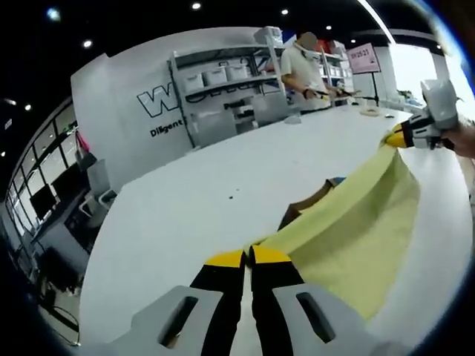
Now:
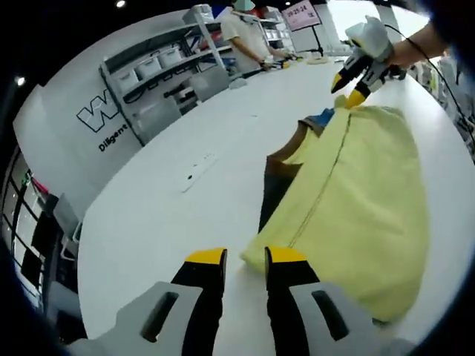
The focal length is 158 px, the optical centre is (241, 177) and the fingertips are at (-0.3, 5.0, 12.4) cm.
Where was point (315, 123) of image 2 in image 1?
[336, 184]
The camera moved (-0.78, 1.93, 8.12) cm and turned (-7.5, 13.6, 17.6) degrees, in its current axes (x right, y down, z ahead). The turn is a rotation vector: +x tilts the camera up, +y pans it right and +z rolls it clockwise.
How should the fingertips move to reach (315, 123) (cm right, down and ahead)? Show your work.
Same point in image 1: (336, 184)
Lens distortion: too large to triangulate
Depth ~ 24.8 cm
Right of the camera ~ 13.1 cm
Down from the camera ~ -9.7 cm
From the fingertips = (right, down, depth) - fingertips = (13.1, -9.7, 24.8) - (-0.3, 5.0, 12.4) = (13.4, -14.7, 12.4) cm
If I closed now, would that point be between the fingertips? no
